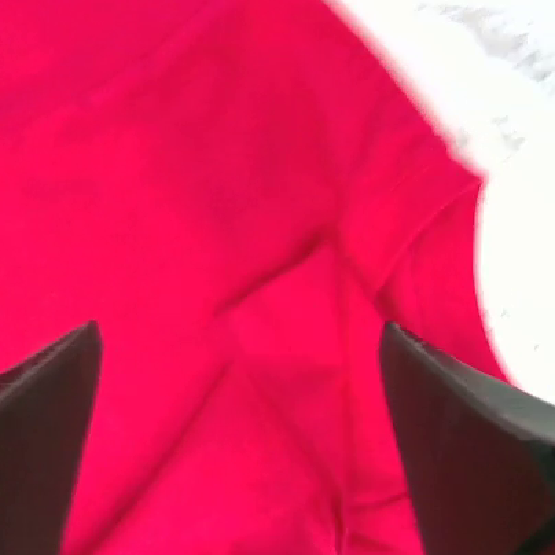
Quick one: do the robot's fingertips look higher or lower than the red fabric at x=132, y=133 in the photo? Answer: lower
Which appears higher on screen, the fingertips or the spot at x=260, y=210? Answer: the spot at x=260, y=210
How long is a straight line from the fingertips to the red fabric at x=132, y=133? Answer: 5in
